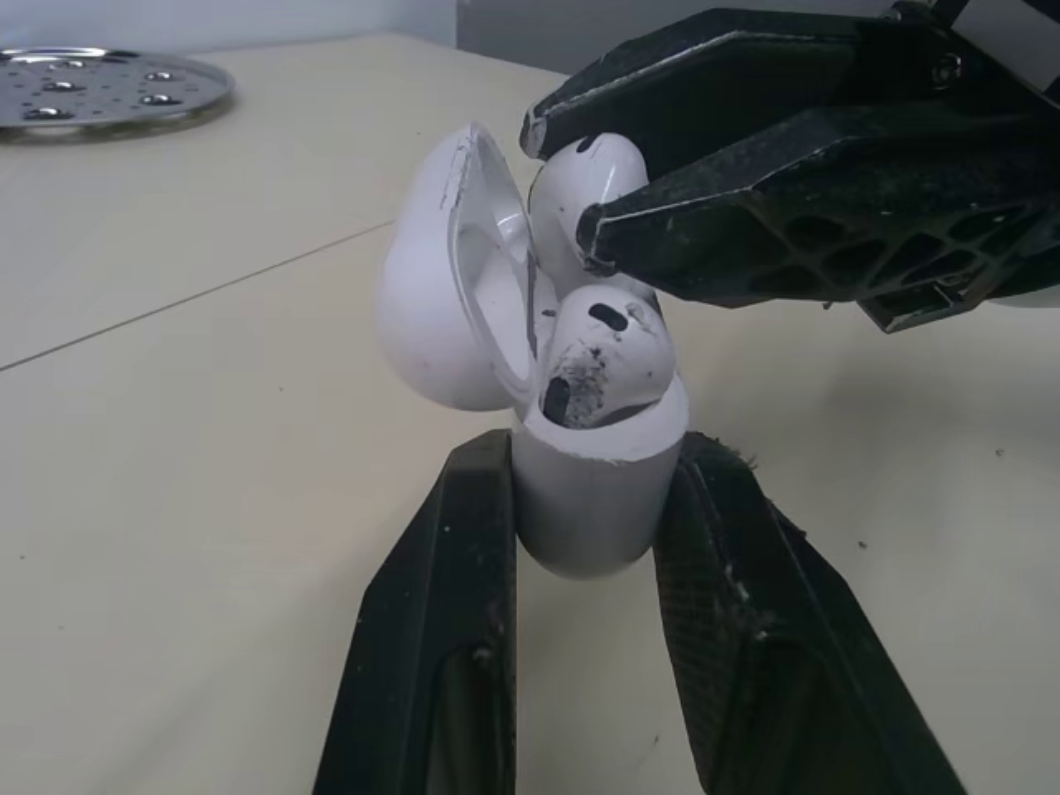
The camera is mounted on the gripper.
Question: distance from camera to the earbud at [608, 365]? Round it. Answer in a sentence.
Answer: From the lens, the earbud at [608, 365] is about 0.07 m away.

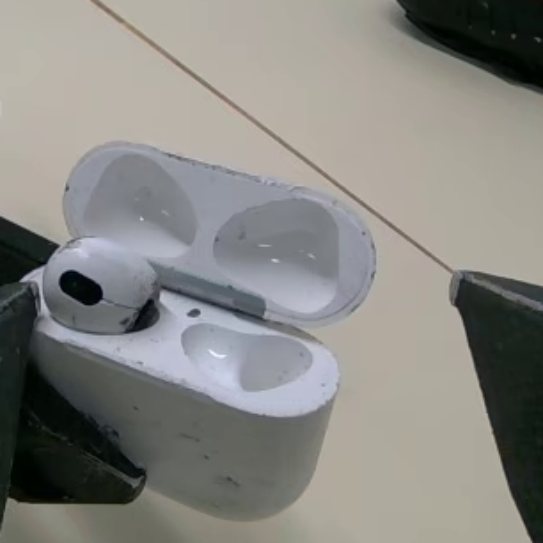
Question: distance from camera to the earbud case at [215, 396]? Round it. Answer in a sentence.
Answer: From the lens, the earbud case at [215, 396] is about 0.09 m away.

